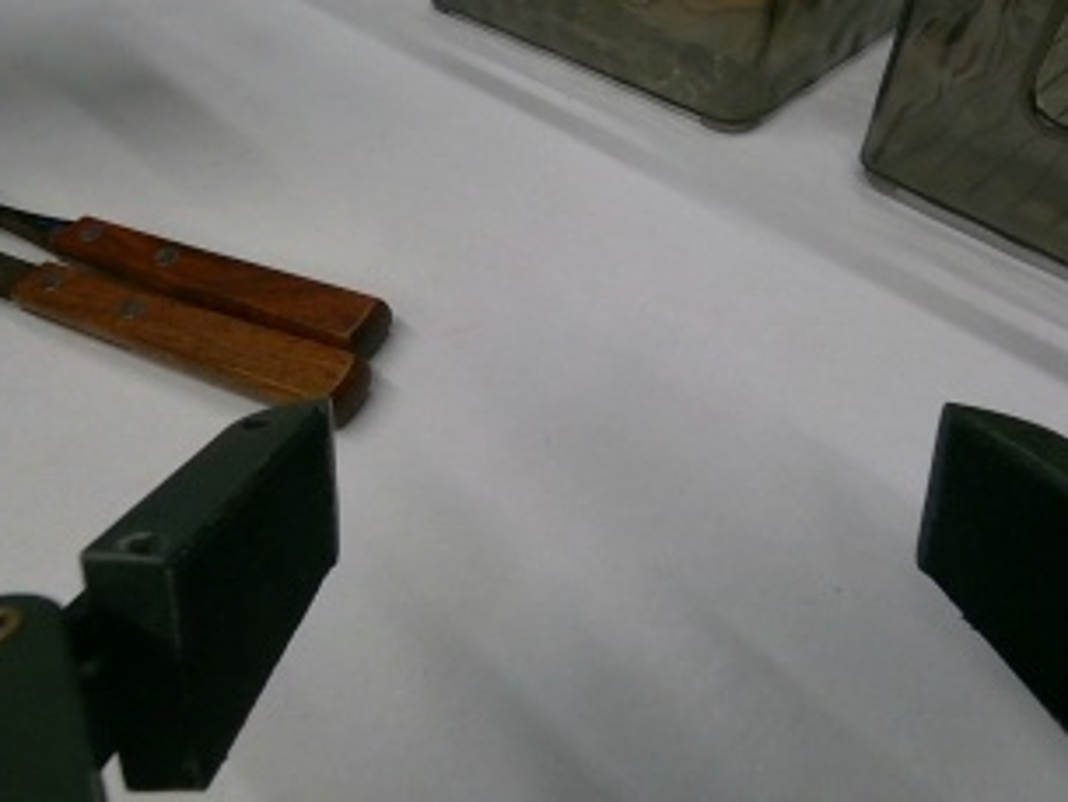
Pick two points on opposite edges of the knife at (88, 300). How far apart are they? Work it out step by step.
Physical size ≈ 1.5 cm
Edges: (79, 332), (97, 275)
Apparent size = √((97 - 79)² + (332 - 275)²) = 60 px
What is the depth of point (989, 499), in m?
0.083
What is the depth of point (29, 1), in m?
0.321
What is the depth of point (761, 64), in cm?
20.9
